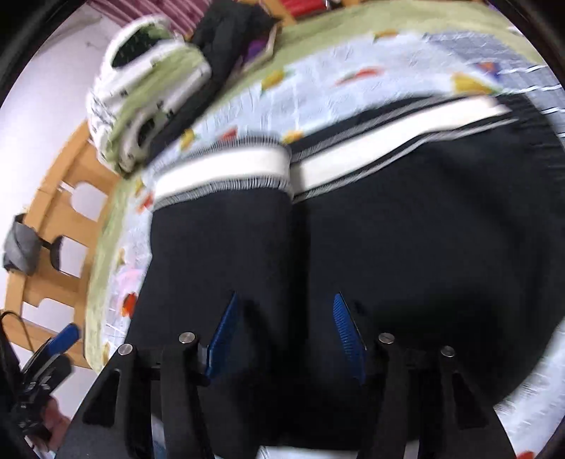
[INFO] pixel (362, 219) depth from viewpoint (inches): 5.6
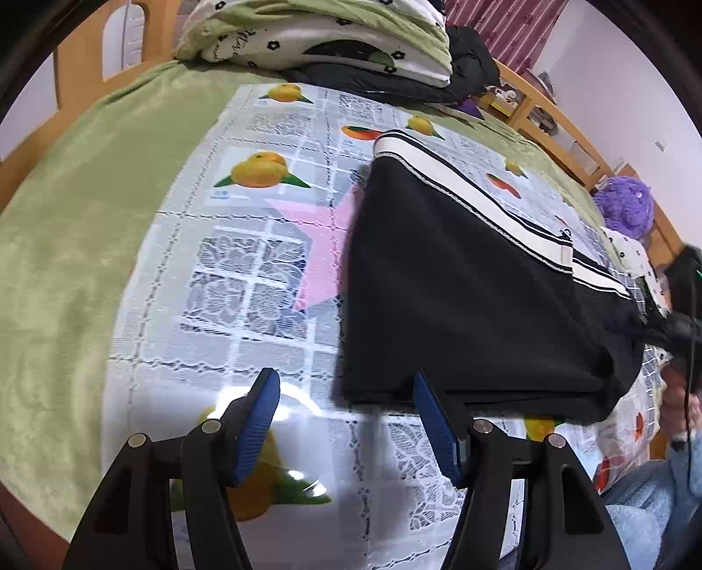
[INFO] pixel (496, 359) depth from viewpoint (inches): 6.2
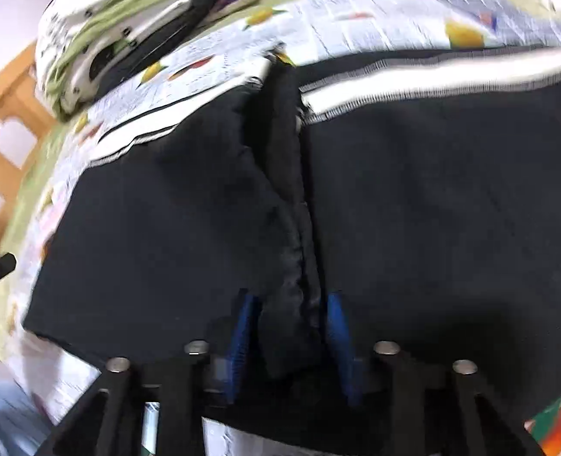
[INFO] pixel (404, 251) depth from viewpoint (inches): 4.9
